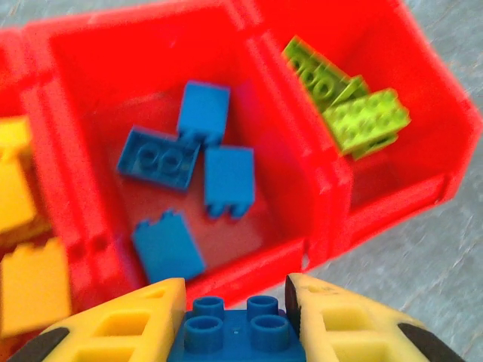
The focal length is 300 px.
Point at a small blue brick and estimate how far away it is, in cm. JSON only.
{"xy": [201, 122], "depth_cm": 20.1}
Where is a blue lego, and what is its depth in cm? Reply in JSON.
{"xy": [155, 157], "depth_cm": 19.8}
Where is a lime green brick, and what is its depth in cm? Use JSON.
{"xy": [359, 122], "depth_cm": 21.3}
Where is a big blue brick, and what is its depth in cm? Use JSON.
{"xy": [213, 333], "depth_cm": 6.8}
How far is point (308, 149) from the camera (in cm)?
15.9
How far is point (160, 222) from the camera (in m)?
0.177
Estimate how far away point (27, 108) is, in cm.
13.9
